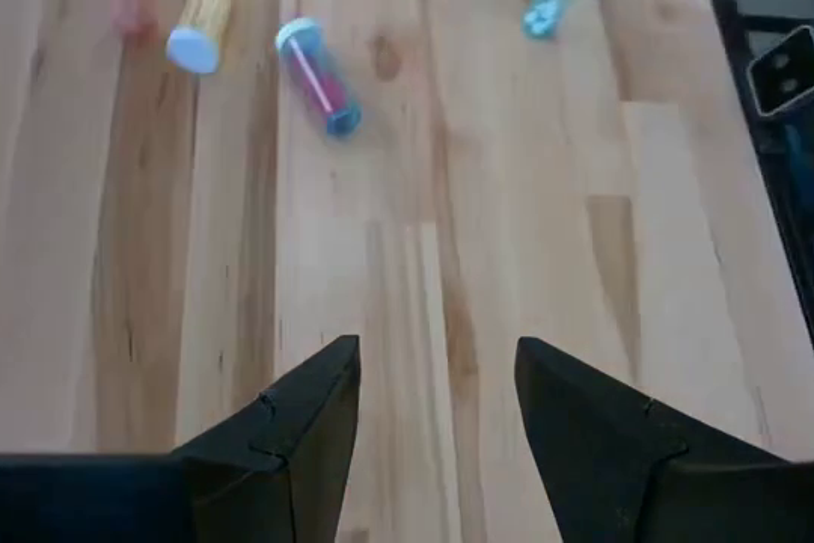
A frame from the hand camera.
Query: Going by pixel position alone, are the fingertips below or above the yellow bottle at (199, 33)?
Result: below
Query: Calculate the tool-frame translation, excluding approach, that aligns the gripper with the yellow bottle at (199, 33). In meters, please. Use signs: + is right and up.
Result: -0.118, 0.088
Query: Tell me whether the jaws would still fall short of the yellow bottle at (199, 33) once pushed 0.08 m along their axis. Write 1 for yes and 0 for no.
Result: 1
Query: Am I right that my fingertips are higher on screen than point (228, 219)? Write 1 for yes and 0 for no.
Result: 0
